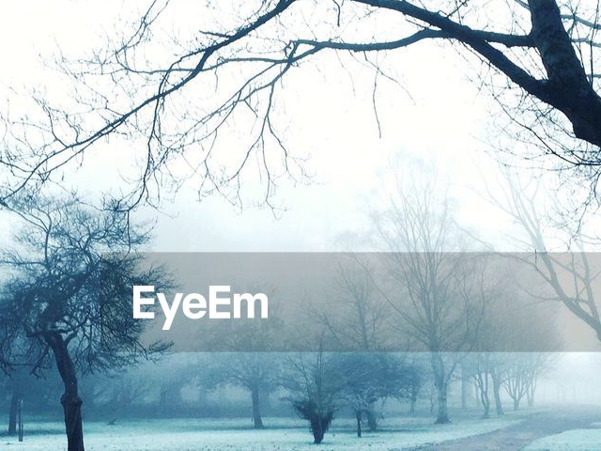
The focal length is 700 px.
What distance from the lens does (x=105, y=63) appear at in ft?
25.1

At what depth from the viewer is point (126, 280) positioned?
1848 cm

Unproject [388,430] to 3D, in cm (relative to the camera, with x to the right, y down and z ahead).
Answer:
(436, 1024, 3429)

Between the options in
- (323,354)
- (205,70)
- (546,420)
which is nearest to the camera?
(205,70)

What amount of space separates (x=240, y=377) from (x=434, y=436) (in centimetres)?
1664

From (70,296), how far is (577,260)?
80.0ft

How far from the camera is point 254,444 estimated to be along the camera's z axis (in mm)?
24696

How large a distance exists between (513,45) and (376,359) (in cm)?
2982

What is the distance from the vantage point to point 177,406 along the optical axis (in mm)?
49779

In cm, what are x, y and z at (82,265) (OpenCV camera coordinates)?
(-612, 114, 1953)

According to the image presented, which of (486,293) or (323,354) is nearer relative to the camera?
(323,354)

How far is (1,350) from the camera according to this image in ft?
62.2

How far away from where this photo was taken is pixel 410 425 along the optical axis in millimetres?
38635

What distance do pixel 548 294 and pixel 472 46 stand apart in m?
34.8

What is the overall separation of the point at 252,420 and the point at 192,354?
608cm

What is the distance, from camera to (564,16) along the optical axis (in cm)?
828

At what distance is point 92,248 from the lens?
19.7 meters

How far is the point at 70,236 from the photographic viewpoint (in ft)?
64.4

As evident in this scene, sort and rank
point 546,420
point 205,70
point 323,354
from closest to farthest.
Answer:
1. point 205,70
2. point 323,354
3. point 546,420

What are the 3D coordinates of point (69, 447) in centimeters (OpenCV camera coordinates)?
(-645, 621, 1896)

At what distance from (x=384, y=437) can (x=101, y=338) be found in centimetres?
1459

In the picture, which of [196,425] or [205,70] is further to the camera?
[196,425]
